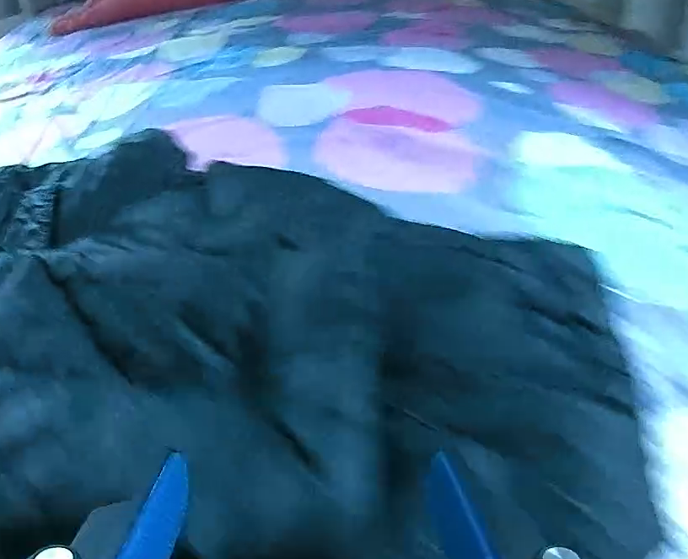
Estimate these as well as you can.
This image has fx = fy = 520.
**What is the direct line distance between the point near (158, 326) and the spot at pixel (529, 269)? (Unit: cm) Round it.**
15 cm

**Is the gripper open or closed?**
Open

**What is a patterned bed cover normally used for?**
It covers a bed to keep it neat and the sleeper comfortable.

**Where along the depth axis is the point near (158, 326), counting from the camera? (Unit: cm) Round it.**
20 cm

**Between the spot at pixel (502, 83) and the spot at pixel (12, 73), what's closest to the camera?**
the spot at pixel (502, 83)

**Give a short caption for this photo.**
Gripper above clothing on a bed

